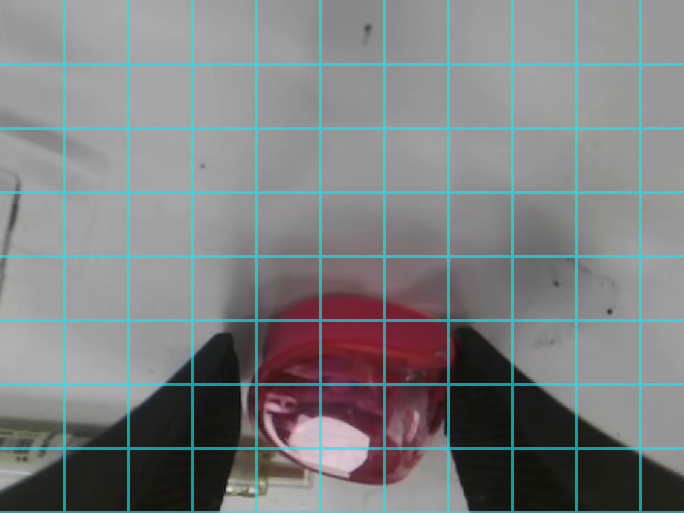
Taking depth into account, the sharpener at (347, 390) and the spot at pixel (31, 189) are 7.6 cm apart.
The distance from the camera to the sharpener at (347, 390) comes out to 10.5 cm.
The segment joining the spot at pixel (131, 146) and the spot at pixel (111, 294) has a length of 3.5 cm.
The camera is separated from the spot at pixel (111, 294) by 11.8 cm.
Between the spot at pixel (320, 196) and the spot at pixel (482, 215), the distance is 3.3 cm.
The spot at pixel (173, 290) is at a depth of 11.7 cm.
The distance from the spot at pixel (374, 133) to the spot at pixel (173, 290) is 5.7 cm.
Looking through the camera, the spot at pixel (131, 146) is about 10.3 cm away.
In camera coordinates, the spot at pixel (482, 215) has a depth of 10.5 cm.
